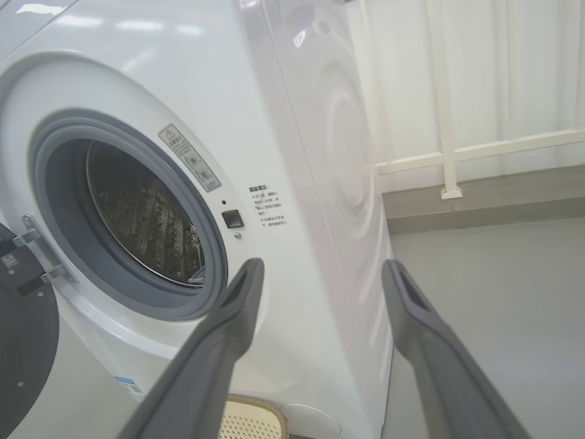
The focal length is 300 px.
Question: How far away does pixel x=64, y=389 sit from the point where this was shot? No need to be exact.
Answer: 34 in

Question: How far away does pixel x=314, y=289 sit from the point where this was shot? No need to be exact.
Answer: 14 in

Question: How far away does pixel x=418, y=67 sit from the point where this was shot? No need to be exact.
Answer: 41 in

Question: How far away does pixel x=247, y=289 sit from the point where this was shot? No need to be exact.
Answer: 4 in

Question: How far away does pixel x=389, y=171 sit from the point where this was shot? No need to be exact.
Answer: 48 in

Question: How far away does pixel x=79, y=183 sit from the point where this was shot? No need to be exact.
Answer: 21 in

